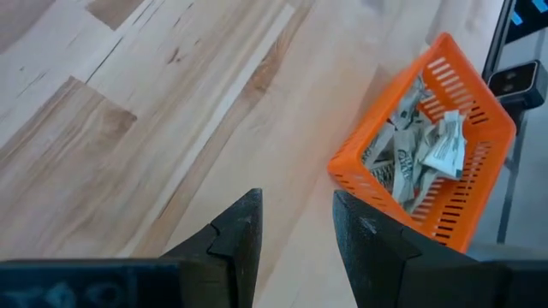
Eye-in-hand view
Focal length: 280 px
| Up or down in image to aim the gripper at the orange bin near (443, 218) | Down. |
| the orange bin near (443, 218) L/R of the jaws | Right. |
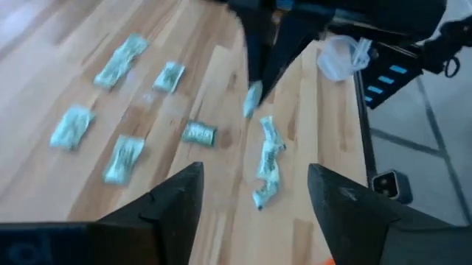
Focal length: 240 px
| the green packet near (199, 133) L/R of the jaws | Left. |
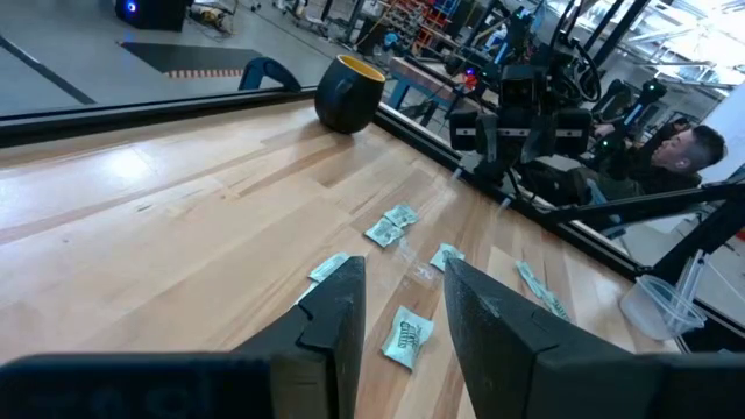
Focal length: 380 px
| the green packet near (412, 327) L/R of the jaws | Right. |
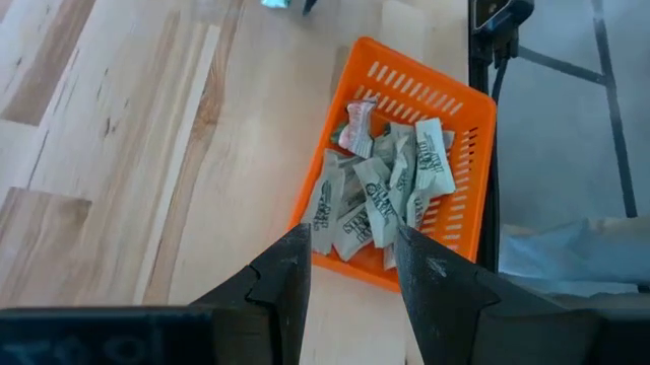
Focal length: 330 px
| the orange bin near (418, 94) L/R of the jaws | Right. |
